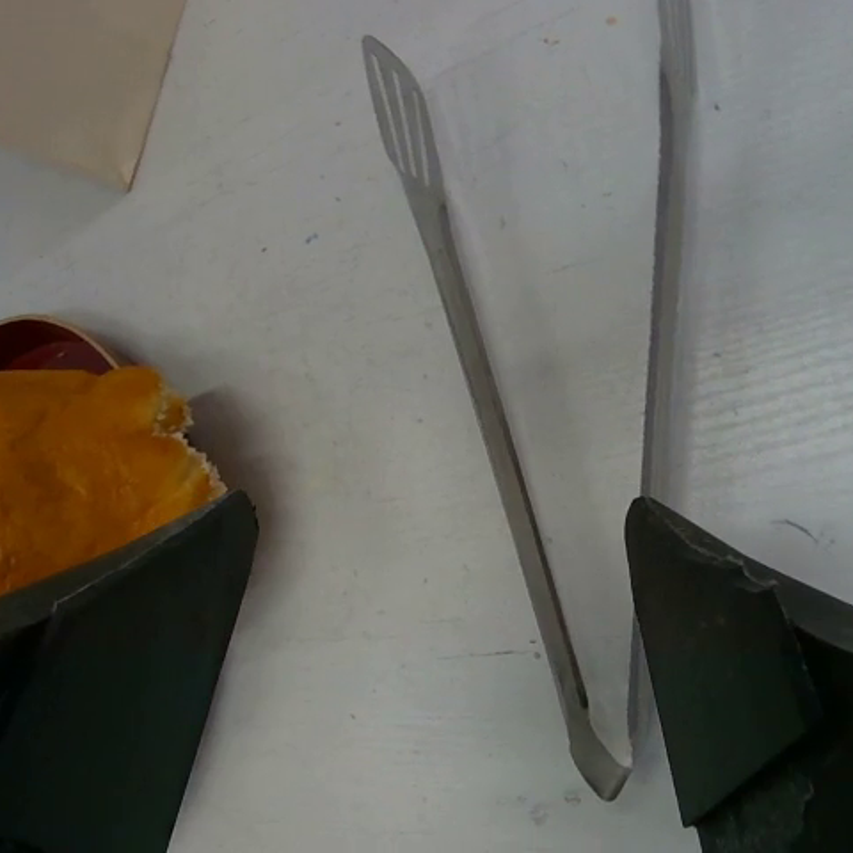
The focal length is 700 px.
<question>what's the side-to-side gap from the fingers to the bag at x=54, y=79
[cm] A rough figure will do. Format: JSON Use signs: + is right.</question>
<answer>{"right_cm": -19}</answer>
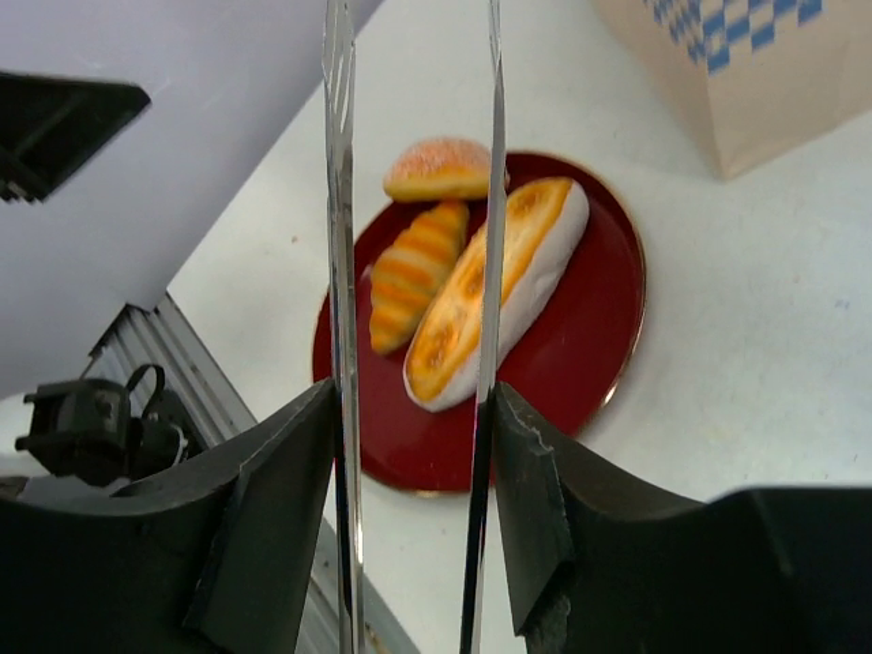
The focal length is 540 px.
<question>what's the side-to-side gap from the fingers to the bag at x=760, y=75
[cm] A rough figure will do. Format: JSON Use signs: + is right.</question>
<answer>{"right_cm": 19}</answer>
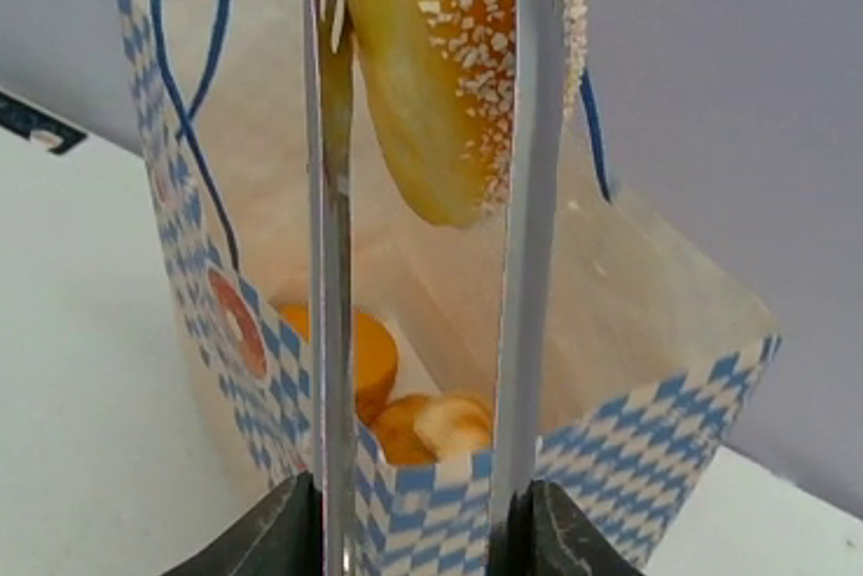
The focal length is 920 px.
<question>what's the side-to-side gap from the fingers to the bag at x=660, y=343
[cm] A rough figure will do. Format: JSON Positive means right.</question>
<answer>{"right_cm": 9}</answer>
